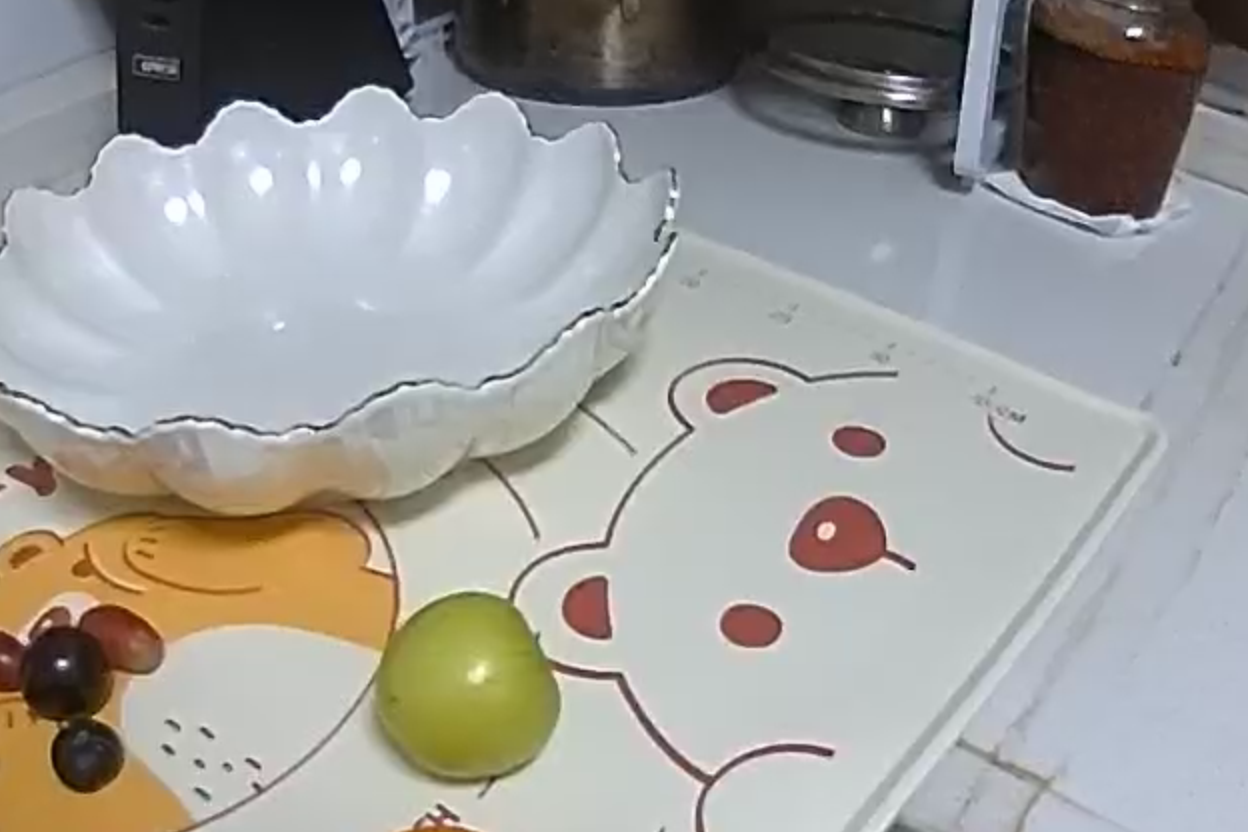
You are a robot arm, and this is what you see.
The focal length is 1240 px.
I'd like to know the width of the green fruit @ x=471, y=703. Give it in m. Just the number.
0.045

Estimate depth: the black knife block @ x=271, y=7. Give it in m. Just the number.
0.609

